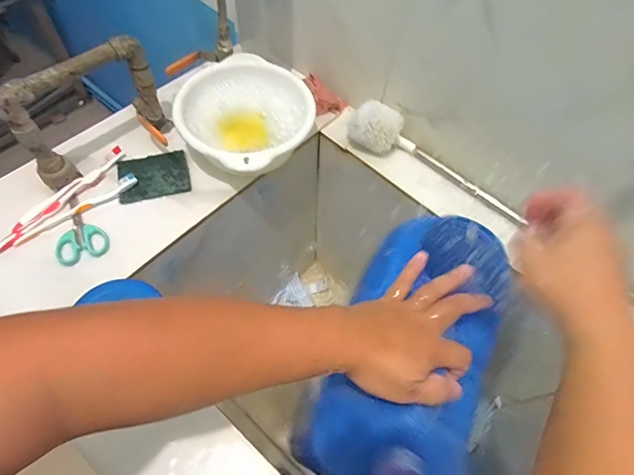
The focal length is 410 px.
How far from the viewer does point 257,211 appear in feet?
2.268

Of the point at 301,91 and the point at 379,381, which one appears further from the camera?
the point at 301,91

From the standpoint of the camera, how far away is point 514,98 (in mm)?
626

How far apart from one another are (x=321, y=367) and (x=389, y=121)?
1.402 feet

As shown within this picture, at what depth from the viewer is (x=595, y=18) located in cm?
56.5

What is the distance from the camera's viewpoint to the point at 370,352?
354 millimetres

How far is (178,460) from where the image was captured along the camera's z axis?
43.7 centimetres

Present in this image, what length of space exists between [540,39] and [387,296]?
0.465m

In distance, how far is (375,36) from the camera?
612mm

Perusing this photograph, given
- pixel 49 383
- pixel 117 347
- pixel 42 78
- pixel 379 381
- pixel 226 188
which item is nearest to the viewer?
pixel 49 383

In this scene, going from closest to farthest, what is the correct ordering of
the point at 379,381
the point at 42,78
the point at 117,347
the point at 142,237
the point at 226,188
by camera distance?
the point at 117,347
the point at 379,381
the point at 42,78
the point at 142,237
the point at 226,188

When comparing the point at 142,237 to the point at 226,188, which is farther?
the point at 226,188

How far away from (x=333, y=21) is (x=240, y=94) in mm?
191

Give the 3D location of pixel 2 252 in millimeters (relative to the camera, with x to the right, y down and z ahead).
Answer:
(-417, 19, 539)

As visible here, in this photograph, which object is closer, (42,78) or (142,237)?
(42,78)

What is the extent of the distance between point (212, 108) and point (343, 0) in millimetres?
257

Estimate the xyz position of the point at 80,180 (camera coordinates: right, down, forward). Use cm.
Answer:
(-34.4, -8.3, 59.0)

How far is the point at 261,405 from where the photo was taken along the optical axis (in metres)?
0.854

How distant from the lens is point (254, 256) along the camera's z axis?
805mm

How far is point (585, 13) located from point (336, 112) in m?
0.382

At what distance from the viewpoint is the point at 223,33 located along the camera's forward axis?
640 millimetres

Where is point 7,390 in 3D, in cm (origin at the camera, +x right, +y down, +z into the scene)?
(-16.5, 8.2, 21.7)

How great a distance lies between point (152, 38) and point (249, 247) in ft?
2.397
